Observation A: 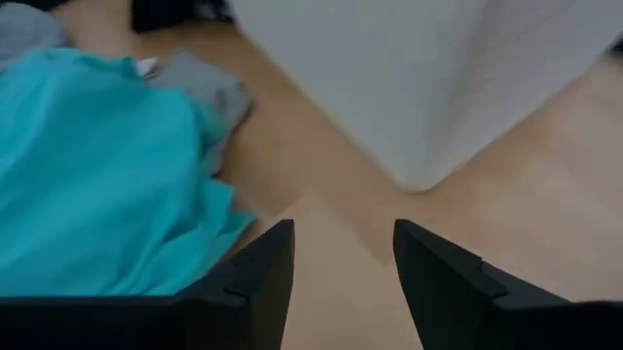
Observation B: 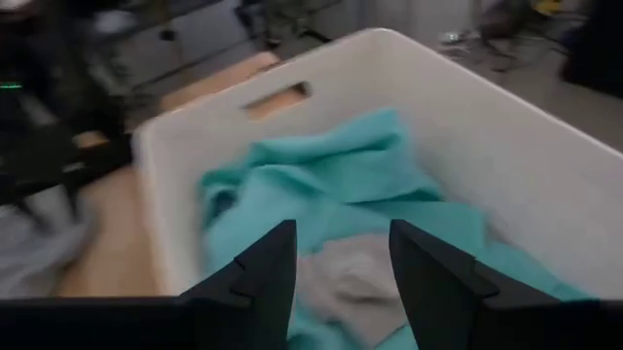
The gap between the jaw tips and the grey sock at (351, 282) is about 23.8 cm.
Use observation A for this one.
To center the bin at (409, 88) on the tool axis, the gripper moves 4.7 cm right and 3.9 cm up.
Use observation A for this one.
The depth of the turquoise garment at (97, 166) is 25.8 cm.
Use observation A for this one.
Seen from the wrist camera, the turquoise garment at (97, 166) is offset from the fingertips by 18.9 cm left.
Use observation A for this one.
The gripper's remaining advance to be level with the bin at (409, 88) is 10.2 cm.
